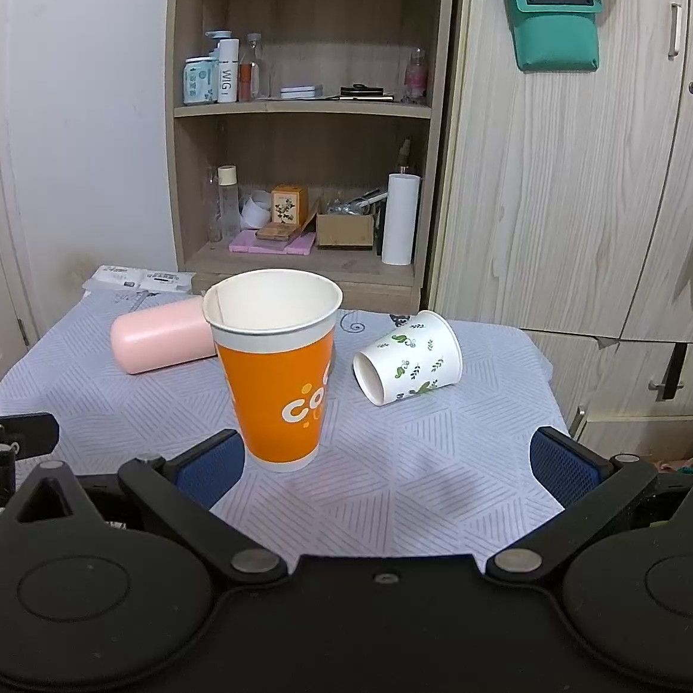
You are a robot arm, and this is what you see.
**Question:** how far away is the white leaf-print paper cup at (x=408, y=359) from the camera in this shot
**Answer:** 37.9 cm

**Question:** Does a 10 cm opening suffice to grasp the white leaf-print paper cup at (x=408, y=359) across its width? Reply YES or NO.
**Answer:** YES

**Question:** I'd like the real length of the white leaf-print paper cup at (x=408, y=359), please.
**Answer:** 10.0 cm

